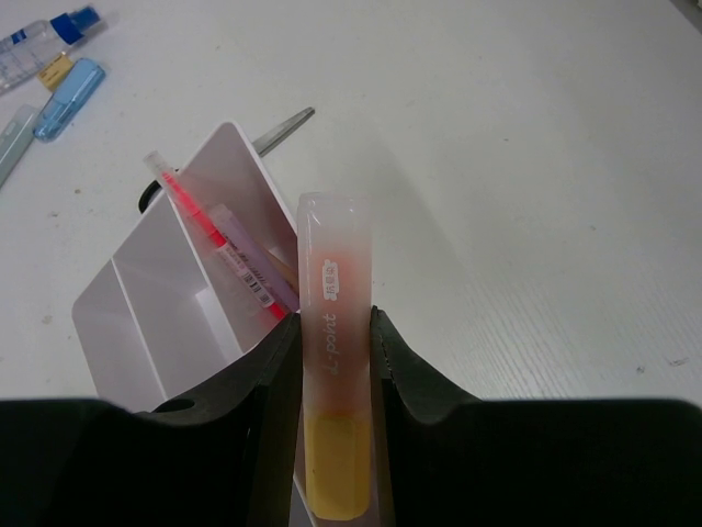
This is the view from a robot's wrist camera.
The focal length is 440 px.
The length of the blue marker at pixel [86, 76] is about 8.4 centimeters.
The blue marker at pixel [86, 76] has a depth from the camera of 38.1 centimeters.
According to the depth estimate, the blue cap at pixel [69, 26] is 39.1 centimeters from the camera.
